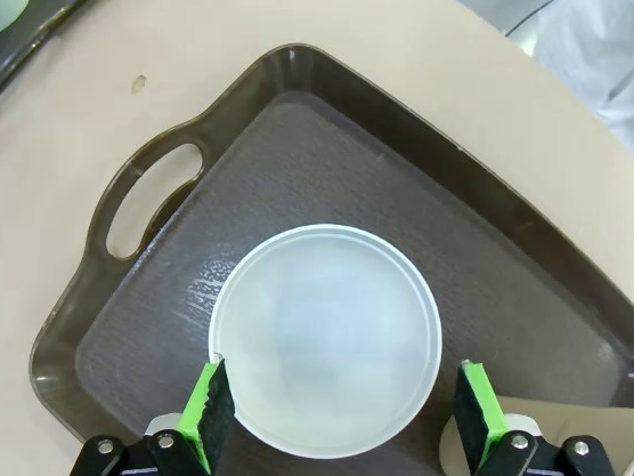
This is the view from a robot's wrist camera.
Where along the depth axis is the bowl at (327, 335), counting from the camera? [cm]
20.2 centimeters.
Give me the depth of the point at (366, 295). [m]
0.202 meters.
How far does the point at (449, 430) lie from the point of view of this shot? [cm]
22.9 centimeters.
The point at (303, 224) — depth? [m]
0.255 meters.
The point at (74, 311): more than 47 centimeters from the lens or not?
No.
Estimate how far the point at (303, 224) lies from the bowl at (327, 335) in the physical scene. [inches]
3.1 inches.
